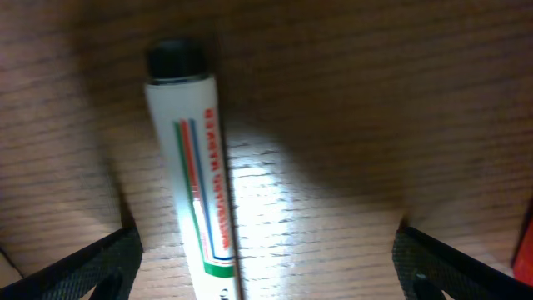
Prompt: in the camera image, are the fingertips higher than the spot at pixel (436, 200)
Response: no

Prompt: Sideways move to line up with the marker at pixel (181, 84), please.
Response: 1.8 cm left

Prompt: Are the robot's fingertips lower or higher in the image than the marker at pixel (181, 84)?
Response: lower

